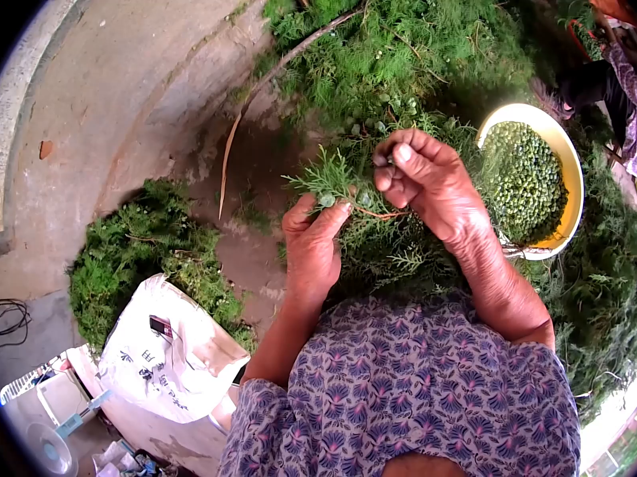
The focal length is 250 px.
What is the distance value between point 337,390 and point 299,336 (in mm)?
89

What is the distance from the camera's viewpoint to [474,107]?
0.61 meters

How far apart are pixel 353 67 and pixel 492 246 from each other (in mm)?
693

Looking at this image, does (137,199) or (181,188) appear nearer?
(137,199)

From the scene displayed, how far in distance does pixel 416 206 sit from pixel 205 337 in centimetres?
84.0

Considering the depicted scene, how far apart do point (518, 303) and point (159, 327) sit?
101.3cm

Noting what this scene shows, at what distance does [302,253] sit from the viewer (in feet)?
0.77

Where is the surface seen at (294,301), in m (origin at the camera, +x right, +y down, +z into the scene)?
(-0.026, 0.068, 0.256)

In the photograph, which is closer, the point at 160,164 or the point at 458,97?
the point at 458,97

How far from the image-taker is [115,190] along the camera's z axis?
70.0 centimetres

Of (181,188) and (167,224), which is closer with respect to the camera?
(167,224)

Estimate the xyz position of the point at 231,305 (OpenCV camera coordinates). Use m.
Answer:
(-0.332, 0.254, 0.866)

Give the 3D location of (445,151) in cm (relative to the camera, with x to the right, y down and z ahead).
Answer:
(11.8, -8.2, 19.6)

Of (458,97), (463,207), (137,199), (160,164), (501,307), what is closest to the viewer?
(463,207)

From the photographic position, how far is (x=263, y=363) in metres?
0.28

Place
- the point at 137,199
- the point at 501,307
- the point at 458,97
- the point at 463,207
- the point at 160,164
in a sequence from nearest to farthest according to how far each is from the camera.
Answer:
1. the point at 463,207
2. the point at 501,307
3. the point at 458,97
4. the point at 137,199
5. the point at 160,164

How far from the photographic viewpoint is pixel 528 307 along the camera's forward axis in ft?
0.64

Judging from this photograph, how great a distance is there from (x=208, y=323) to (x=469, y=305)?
0.83m

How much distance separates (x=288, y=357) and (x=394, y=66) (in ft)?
2.58

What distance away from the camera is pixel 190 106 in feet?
2.43

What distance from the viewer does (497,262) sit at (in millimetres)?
198

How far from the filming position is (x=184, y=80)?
1.937 feet

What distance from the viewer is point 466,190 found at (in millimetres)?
183
